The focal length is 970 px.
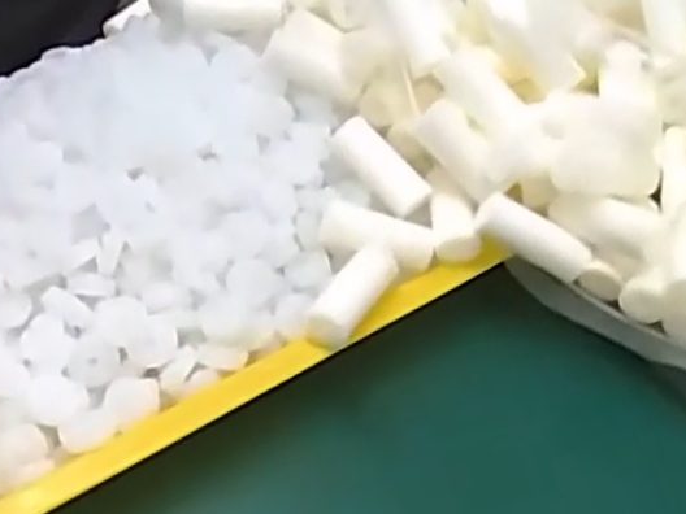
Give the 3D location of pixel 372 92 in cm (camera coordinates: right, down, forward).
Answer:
(1.4, -8.1, 47.6)

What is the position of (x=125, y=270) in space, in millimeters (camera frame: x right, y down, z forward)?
(-91, 6, 403)

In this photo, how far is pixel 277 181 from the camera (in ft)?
1.433

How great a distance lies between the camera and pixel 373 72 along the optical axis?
0.484 meters

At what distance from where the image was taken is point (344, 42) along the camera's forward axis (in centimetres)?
47.3

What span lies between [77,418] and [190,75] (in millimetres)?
184

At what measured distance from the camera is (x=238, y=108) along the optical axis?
0.459 m

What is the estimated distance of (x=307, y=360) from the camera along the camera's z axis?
398 millimetres

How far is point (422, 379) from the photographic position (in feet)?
1.394

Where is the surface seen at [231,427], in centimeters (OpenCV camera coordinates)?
(-4.4, 6.7, 38.1)

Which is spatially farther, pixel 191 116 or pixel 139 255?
pixel 191 116

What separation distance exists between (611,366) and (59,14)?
36.1 centimetres

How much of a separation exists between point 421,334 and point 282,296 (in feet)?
0.209

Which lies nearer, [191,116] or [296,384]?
[296,384]

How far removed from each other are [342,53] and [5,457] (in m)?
0.246

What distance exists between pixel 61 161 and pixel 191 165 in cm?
5.7

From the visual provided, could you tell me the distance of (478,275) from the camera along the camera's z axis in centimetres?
44.3

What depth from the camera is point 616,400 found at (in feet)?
1.394

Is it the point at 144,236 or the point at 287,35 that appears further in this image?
the point at 287,35

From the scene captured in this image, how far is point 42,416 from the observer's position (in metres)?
0.368

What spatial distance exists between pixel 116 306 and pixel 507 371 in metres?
0.173
